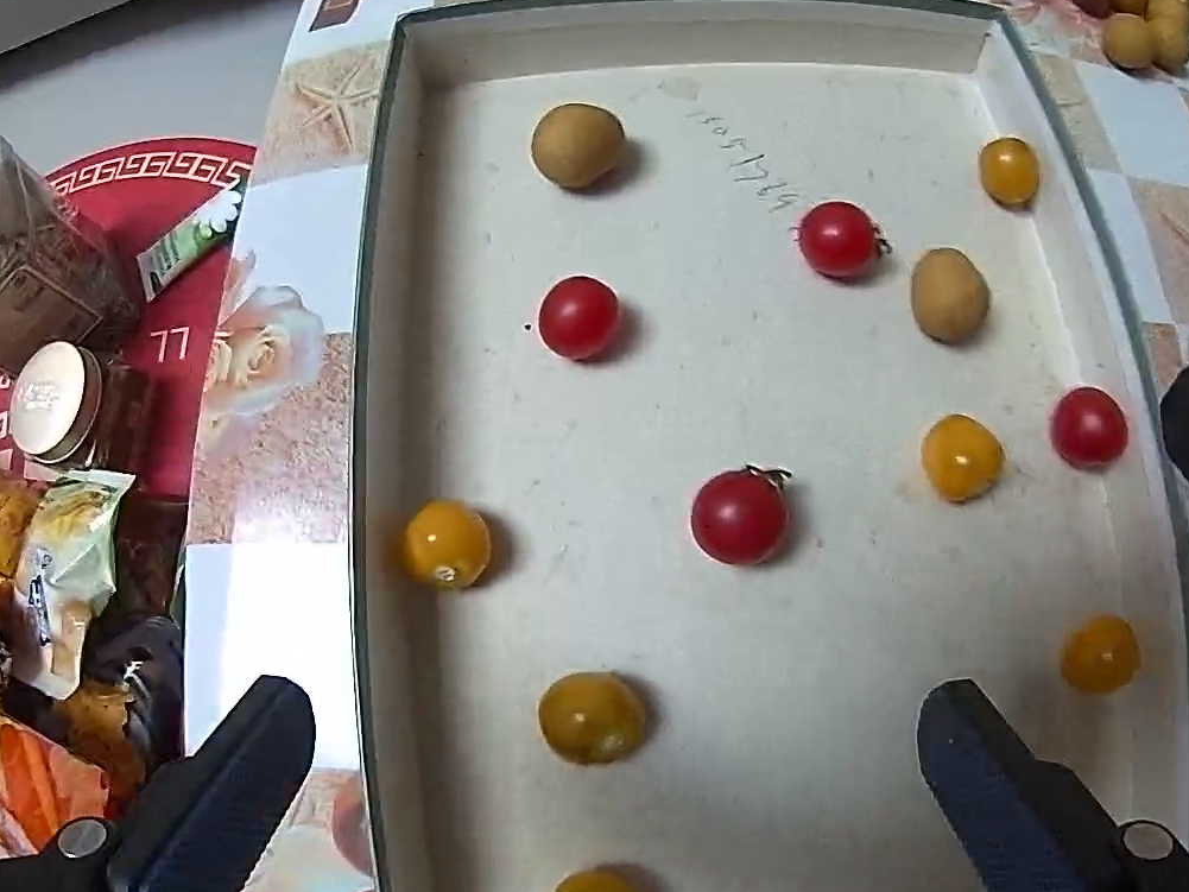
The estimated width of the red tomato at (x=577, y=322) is 2.0 centimeters.
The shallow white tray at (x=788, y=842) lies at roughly 16.7 centimeters from the camera.
